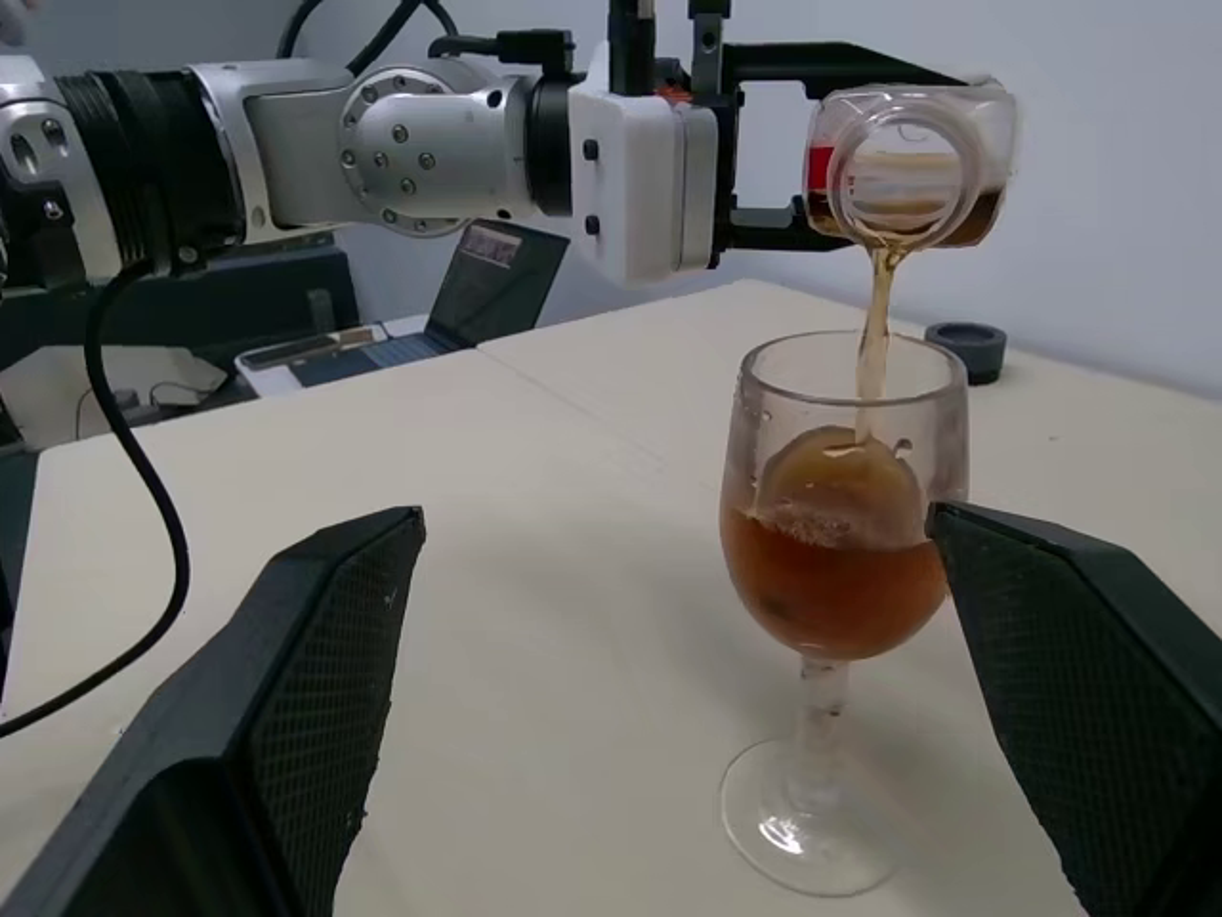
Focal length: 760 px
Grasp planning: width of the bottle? About 5.3 cm across.
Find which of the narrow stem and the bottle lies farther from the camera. The narrow stem is farther.
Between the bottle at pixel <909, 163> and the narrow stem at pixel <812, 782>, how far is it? Estimated: 21.2 cm.
